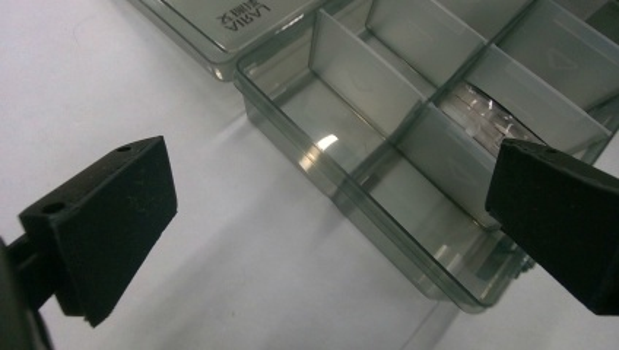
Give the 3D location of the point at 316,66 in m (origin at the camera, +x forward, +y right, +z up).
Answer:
(0.171, 0.004, 0.058)

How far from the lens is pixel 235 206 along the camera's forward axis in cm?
14.9

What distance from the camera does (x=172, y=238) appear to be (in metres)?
0.141

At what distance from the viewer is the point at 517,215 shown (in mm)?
80

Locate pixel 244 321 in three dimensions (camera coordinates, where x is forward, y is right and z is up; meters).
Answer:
(0.132, -0.027, -0.062)

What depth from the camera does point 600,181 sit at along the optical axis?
62mm

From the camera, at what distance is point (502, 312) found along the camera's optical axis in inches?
5.63

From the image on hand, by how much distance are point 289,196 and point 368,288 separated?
55 millimetres

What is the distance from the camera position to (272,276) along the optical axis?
0.458 ft

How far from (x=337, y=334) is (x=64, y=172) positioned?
0.475 ft

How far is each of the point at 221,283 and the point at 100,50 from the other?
14.3 centimetres

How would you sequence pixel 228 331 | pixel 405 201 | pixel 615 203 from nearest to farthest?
pixel 615 203, pixel 228 331, pixel 405 201

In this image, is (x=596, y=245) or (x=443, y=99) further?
(x=443, y=99)

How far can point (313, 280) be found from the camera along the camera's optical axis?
0.461 feet

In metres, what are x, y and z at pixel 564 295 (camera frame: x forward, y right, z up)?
(0.149, 0.122, -0.057)

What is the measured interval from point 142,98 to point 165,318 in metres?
0.109

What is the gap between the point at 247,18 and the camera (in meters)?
0.163

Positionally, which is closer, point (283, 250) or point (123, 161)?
point (123, 161)

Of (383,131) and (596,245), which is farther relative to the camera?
(383,131)

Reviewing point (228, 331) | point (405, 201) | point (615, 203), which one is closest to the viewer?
point (615, 203)

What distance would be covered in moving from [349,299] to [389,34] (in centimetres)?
14.6

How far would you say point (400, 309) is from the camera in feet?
0.458

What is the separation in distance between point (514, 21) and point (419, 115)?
7.9cm
